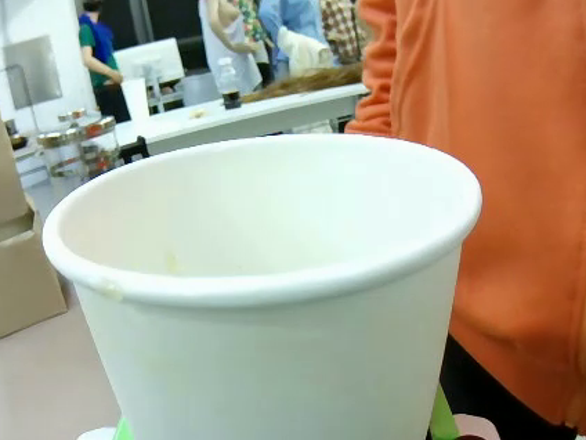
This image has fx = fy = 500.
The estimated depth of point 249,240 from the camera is 13.8 centimetres.
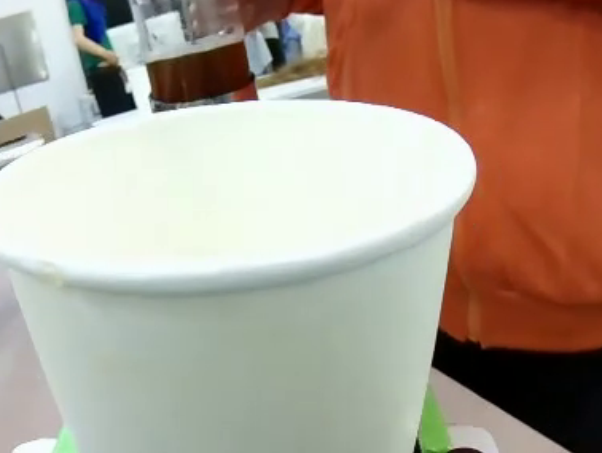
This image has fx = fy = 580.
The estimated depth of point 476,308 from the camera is 44.9 centimetres.
